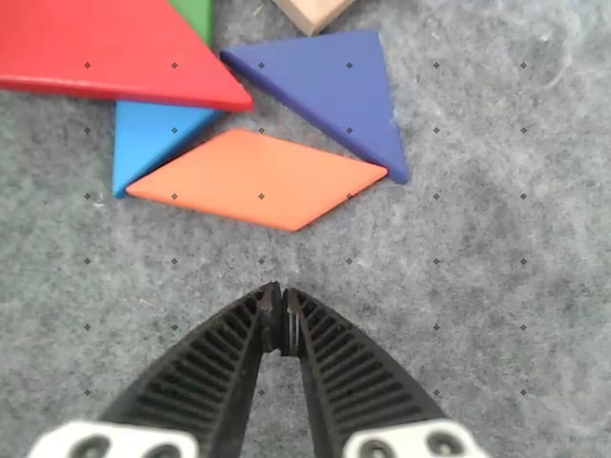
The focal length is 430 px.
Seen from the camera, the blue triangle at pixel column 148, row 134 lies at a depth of 124 mm.
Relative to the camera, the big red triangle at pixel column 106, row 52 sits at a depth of 117 mm.
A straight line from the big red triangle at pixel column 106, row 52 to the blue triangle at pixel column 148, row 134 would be 23 mm long.
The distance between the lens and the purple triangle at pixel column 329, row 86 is 134 mm.
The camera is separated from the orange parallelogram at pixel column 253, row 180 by 128 mm.
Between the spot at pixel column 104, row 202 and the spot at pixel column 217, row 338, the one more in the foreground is the spot at pixel column 217, row 338.
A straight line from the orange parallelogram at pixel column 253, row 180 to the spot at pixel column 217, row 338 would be 48 mm long.
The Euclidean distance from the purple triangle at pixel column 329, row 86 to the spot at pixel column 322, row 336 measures 75 mm.
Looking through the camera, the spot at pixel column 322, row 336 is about 105 mm away.
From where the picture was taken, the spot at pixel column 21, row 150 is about 126 mm away.
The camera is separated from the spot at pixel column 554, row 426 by 152 mm.
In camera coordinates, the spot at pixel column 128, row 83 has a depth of 117 mm.
